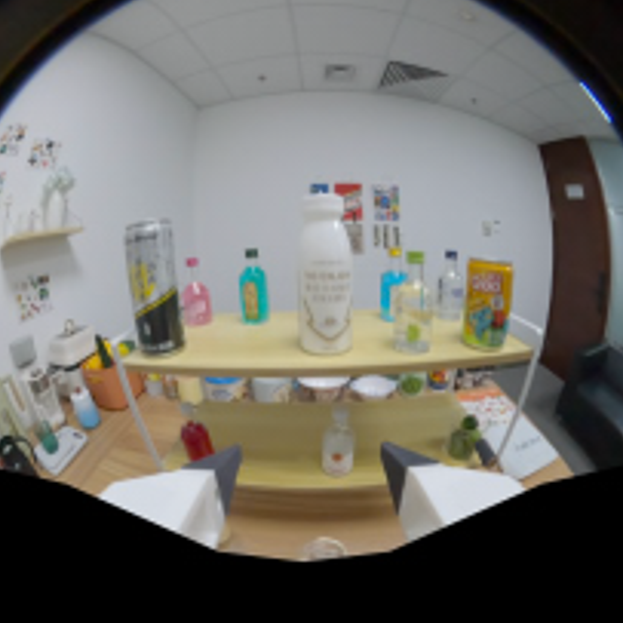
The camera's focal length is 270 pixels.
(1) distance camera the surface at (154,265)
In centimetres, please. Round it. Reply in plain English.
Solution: Somewhere near 23 centimeters.
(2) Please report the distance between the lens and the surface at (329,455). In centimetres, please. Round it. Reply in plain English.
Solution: The surface at (329,455) sits about 28 centimeters away.
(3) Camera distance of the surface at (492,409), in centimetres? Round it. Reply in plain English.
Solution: Its depth is about 60 centimeters.
